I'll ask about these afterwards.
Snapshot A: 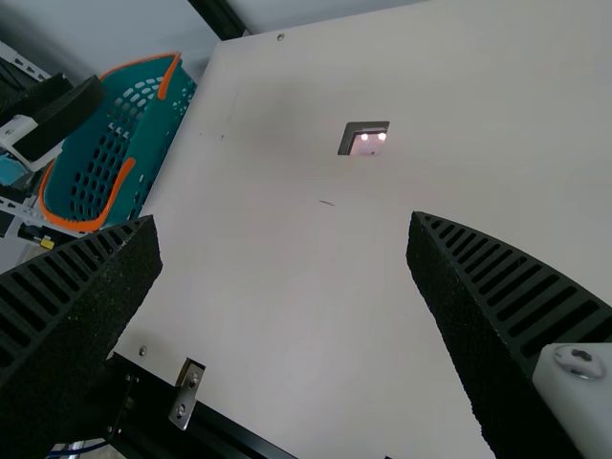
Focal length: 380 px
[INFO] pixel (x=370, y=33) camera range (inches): 21.9
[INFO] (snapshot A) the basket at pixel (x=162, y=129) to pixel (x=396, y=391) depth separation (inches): 13.0
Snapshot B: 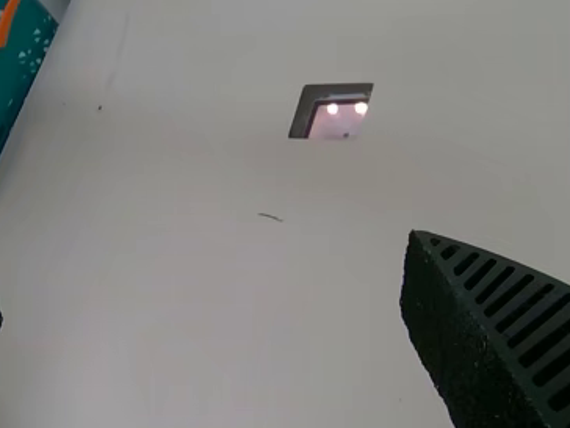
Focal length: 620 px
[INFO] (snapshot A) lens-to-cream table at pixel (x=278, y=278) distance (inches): 18.8
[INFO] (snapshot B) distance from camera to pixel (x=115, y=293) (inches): 20.5
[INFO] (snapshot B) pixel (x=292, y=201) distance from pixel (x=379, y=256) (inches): 3.5
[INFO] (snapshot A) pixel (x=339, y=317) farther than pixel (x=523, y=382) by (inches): 13.9
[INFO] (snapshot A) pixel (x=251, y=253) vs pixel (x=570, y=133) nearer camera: pixel (x=570, y=133)
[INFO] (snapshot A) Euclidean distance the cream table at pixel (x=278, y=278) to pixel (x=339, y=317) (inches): 4.0
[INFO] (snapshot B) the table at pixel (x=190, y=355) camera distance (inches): 18.2
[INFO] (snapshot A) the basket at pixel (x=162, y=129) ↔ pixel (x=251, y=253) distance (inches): 13.5
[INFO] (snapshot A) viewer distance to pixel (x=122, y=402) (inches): 21.0
